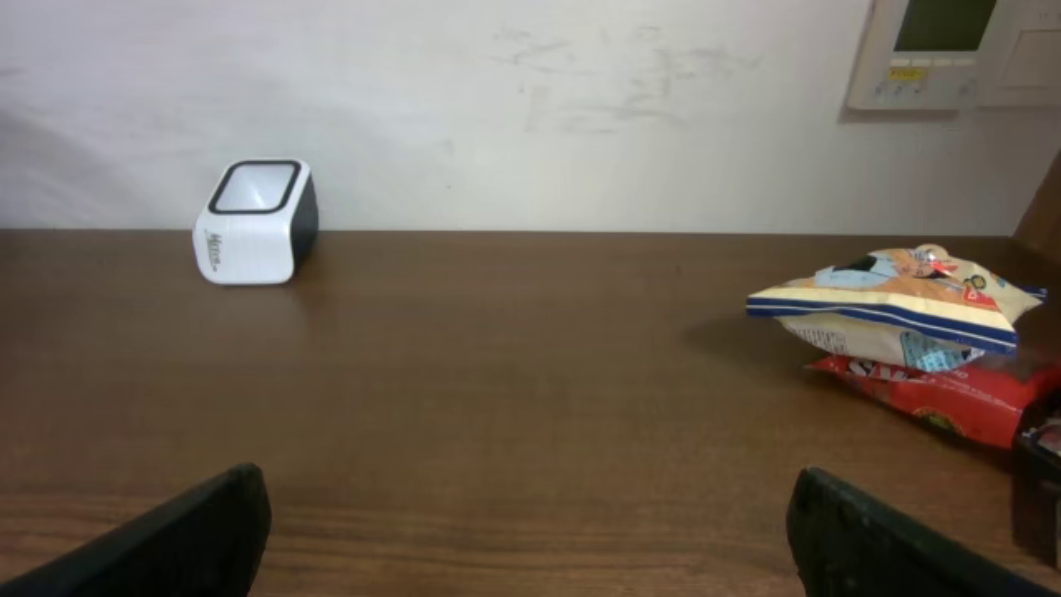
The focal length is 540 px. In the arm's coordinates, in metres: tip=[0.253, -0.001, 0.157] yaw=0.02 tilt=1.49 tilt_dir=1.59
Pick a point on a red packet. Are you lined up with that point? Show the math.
Red packet: at (970, 398)
Going straight down, the gripper lands: below the picture
Error right in the picture: about 0.261 m
Error up in the picture: about 0.183 m
Picture right, in the arm's axes = (cos(yaw), sin(yaw)) = (cos(0.02), sin(0.02)) = (1.000, 0.020)
Picture up, in the arm's axes = (-sin(yaw), cos(yaw)) = (-0.020, 1.000)
Move = error right * picture right + error up * picture up = 0.261 * (1.000, 0.020) + 0.183 * (-0.020, 1.000) = (0.257, 0.188) m
Goal = tip + move = (0.253, -0.001) + (0.257, 0.188) = (0.510, 0.187) m
Distance to move = sqrt(0.257^2 + 0.188^2) = 0.318 m
Lined up (within 0.02 m)? 0.318 >= 0.02, so no
